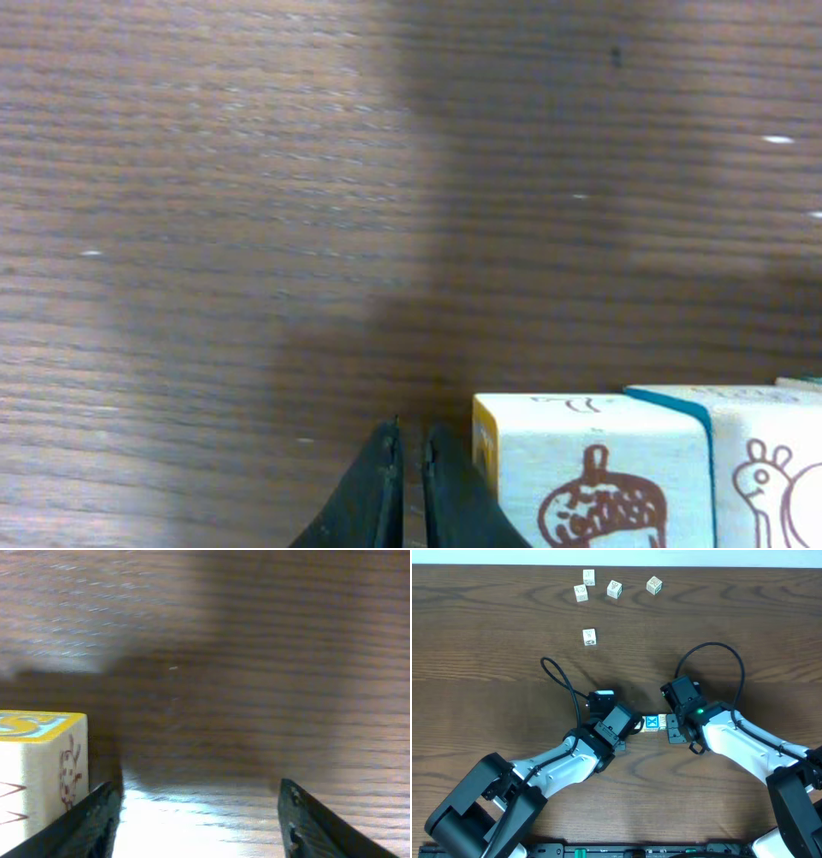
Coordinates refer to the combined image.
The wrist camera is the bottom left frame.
* **depth of the yellow-topped block seen at (9, 774):** 6.0 cm.
* **the point at (231, 653) z distance from camera:** 9.2 cm.
* **the point at (78, 605) distance from lens:** 8.4 cm.
* **measured depth of the point at (307, 765):** 10.3 cm.
* **camera range to the point at (131, 595):** 8.5 cm.
* **the point at (307, 744) depth value:** 10.1 cm.
* **the point at (236, 786) camera range:** 10.1 cm.
* **depth to the point at (354, 667):** 9.8 cm.
